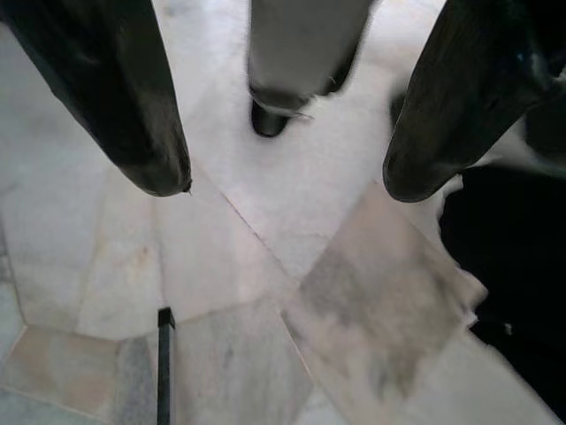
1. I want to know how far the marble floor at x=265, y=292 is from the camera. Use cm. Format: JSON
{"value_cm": 62.7}
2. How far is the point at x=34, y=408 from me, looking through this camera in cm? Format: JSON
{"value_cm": 61.3}
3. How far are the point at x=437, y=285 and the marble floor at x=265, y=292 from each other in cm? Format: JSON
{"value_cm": 30.1}
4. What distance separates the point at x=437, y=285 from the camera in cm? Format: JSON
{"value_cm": 63.0}
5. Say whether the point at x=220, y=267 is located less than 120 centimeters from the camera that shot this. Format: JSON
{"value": true}
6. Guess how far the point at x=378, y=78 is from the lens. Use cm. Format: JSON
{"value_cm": 62.8}
